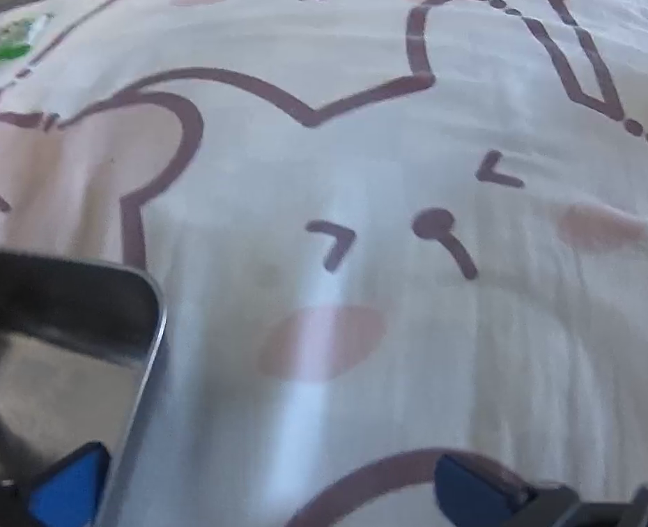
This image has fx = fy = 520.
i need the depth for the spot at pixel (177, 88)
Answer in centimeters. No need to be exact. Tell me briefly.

The camera is separated from the spot at pixel (177, 88) by 29 centimetres.

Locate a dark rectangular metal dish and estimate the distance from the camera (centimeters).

(32, 350), 18 centimetres

